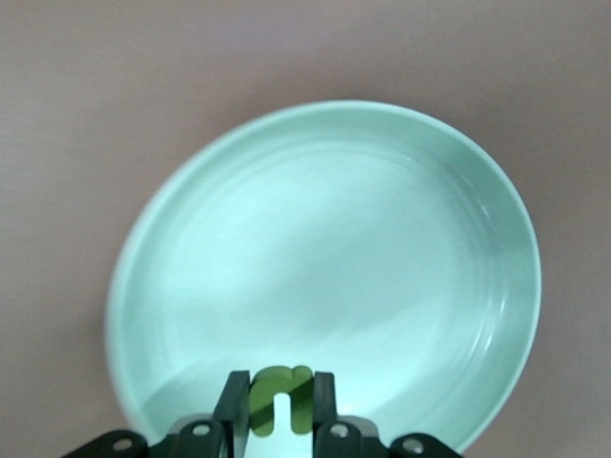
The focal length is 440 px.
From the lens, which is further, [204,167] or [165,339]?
[165,339]

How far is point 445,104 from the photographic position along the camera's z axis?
206 mm

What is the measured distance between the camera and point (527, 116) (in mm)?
215

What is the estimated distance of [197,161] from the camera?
0.555 ft

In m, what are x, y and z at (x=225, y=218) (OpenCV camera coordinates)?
(-0.035, -0.004, 0.191)

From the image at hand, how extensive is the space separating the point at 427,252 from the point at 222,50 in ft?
0.433

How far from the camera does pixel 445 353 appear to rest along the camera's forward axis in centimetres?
23.0

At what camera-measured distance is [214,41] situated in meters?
0.183

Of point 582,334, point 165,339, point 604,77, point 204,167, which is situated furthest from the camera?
point 582,334

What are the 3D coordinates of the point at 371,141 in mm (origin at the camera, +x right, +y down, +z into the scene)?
(29, -38, 189)

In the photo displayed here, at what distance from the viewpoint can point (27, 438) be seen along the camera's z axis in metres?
0.206

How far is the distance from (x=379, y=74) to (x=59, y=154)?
0.142 metres

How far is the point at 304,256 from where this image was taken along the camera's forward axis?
0.204m

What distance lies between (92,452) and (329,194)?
0.133 metres

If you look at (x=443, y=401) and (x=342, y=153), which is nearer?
(x=342, y=153)

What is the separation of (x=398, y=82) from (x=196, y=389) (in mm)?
172

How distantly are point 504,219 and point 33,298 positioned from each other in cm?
21.7

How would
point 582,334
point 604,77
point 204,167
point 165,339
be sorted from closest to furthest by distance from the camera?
point 204,167 < point 165,339 < point 604,77 < point 582,334

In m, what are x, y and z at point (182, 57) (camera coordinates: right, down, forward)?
(-0.051, -0.071, 0.182)

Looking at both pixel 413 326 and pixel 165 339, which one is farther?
pixel 413 326

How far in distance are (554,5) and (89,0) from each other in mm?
205

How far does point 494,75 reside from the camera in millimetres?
207

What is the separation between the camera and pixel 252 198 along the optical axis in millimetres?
192
